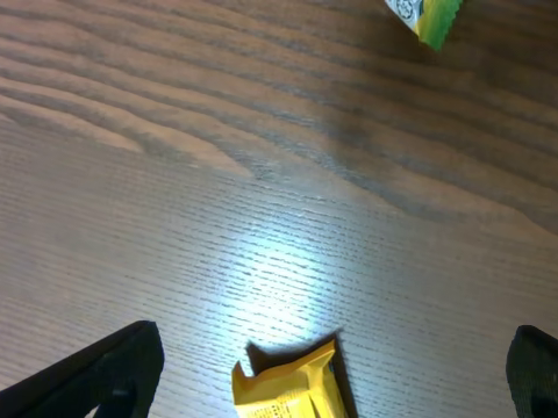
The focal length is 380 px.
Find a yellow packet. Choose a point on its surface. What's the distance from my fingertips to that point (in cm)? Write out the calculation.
Where the fingertips would meet: pixel (328, 342), depth: about 9.5 cm
Yellow packet: pixel (291, 390), depth: about 18.4 cm
Forward = object depth - fingertip depth = 18.4 - 9.5 = 8.9 cm
Right of the fingertips: about -1.9 cm
Down from the fingertips: about 5.6 cm
Straight-line distance = sqrt(forward^2 + right^2 + down^2) = sqrt(8.9^2 + (-1.9)^2 + 5.6^2) = 10.7 cm
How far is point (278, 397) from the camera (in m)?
0.183
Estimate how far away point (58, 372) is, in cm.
6.6
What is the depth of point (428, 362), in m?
0.200
